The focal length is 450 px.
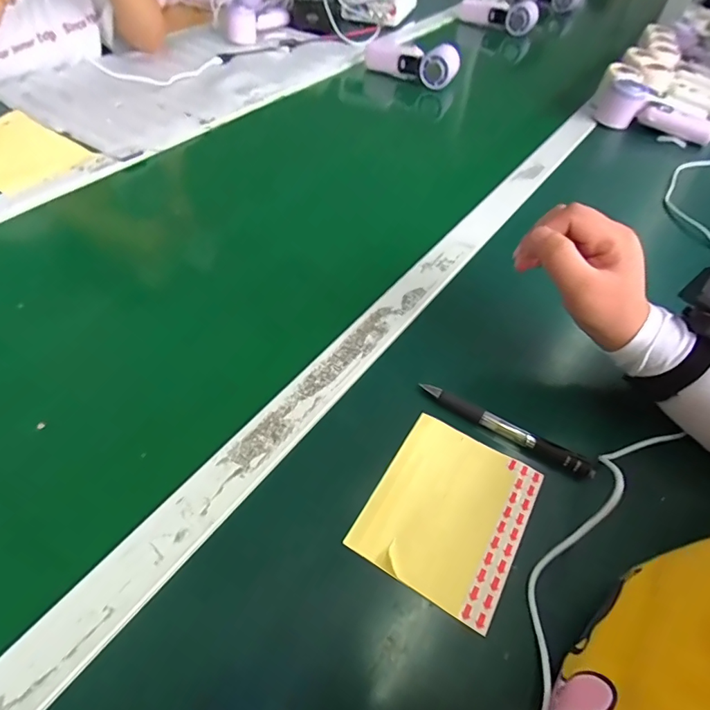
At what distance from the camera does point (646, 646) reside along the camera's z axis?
0.217 metres

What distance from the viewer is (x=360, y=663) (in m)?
0.532

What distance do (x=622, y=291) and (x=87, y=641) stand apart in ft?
1.286

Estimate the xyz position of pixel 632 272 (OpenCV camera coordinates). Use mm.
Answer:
(184, -54, 301)

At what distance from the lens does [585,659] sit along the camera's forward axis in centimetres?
23.1

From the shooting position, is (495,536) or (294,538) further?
(294,538)

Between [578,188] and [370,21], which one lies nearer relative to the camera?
[578,188]

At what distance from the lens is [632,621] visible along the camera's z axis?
0.234 m

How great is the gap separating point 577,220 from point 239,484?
0.963 ft

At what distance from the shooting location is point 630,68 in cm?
72.9

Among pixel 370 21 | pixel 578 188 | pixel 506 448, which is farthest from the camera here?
pixel 370 21

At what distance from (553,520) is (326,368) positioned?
0.715 ft

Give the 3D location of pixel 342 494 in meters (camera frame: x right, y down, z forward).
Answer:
(-0.016, 0.189, 0.615)

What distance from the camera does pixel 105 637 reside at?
0.262 m

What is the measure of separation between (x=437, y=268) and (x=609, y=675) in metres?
0.363

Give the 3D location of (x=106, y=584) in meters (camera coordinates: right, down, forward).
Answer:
(-0.153, 0.141, 0.280)

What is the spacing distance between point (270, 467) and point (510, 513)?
0.571 feet

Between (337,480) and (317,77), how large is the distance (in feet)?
2.322

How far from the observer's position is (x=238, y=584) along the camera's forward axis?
0.549m

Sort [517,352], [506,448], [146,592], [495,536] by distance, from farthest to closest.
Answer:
[517,352]
[506,448]
[495,536]
[146,592]

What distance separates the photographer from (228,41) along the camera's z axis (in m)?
0.897

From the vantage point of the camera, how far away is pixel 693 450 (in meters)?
0.352

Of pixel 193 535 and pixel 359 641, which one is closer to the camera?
pixel 193 535
